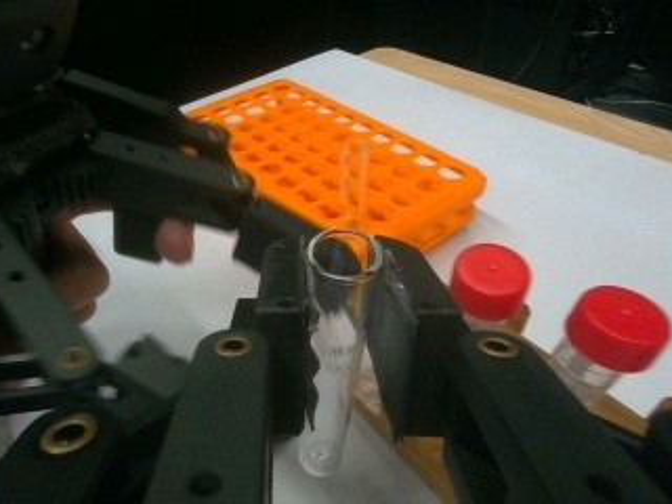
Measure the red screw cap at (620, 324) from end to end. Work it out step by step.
True span: about 2.1 cm
Endpoints: (595, 362), (641, 294)
Apparent span = sqrt((641 - 595)^2 + (362 - 294)^2) = 82 px
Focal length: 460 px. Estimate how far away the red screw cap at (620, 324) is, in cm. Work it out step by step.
Depth = focal length * true span / apparent span = 460 * 2.1 / 82 = 11.8 cm
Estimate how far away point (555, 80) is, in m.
1.498
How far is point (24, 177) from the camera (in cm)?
12.4
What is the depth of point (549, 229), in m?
0.328
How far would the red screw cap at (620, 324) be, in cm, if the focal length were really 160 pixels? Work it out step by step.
Depth = focal length * true span / apparent span = 160 * 2.1 / 82 = 4.1 cm
